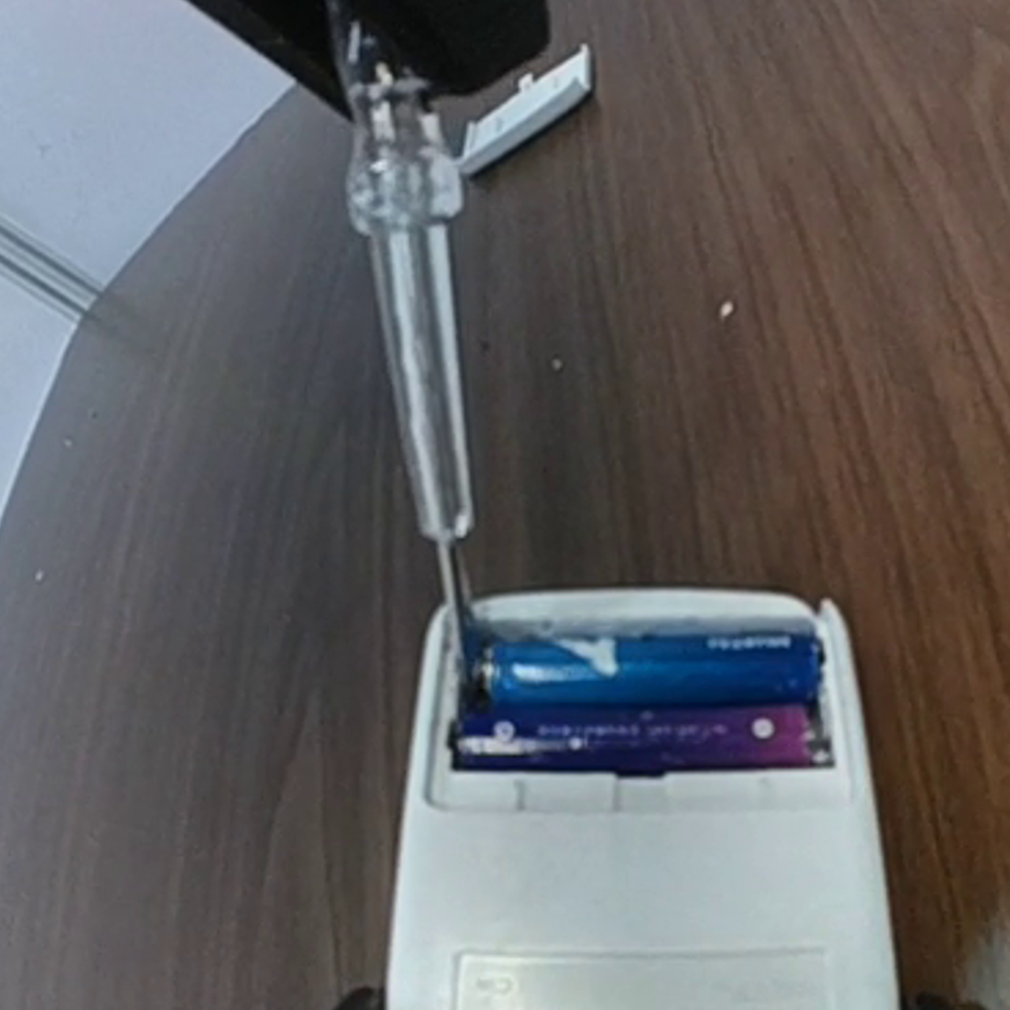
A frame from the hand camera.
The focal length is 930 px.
the blue battery seen at x=657, y=668 len: 4cm
3D distance between the blue battery seen at x=657, y=668 and the purple battery seen at x=616, y=742: 1cm
